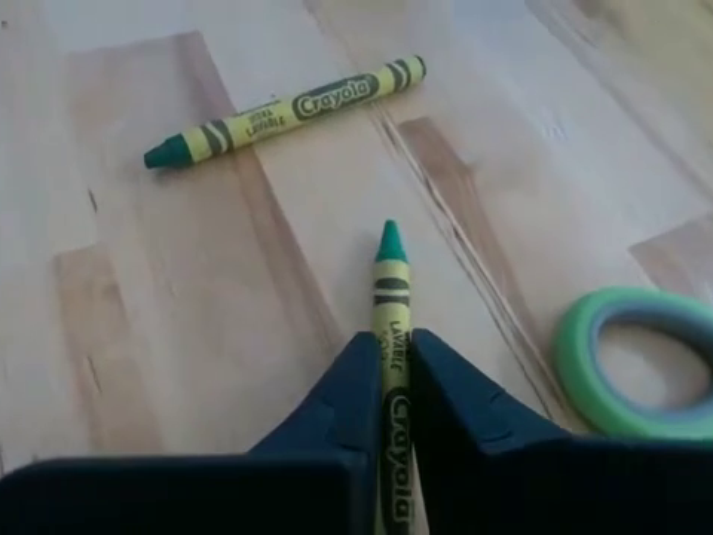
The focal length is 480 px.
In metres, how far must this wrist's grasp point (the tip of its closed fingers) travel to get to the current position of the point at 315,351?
0.017

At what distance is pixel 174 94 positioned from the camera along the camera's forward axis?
0.453ft

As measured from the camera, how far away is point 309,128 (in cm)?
13.9

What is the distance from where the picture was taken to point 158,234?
0.118m

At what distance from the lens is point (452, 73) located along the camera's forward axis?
0.156m

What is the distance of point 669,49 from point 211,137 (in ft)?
0.539

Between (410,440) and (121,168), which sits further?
(121,168)

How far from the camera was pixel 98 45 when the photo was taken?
0.143 metres

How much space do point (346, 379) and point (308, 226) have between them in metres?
0.056

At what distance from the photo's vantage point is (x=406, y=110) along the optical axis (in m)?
0.146

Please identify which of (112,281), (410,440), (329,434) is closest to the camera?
(329,434)

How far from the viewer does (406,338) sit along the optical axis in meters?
0.098

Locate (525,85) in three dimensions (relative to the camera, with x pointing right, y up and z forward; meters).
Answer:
(0.054, 0.059, 0.157)

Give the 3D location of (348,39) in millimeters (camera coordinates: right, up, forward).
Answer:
(-3, 74, 157)

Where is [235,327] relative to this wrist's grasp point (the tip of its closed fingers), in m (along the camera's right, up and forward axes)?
(-0.035, 0.005, 0.001)

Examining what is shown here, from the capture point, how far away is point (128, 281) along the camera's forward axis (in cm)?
11.2

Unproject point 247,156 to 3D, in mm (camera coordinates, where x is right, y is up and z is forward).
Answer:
(-30, 30, 132)

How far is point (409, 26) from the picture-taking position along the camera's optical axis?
6.44 inches

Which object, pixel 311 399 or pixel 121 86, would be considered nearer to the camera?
pixel 311 399

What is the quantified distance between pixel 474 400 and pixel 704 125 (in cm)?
14.6

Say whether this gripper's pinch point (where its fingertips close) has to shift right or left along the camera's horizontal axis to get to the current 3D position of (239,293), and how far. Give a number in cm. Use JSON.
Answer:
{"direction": "left", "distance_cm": 3.5}

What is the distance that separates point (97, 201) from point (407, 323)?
0.274ft

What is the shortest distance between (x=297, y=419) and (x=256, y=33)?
13.2 cm

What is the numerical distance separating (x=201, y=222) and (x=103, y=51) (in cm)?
6.8

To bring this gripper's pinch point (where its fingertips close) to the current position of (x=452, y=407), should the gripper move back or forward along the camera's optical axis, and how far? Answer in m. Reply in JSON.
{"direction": "back", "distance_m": 0.040}

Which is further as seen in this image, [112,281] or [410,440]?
[112,281]

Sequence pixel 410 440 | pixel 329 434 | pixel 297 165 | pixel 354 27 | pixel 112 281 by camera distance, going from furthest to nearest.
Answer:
pixel 354 27
pixel 297 165
pixel 112 281
pixel 410 440
pixel 329 434
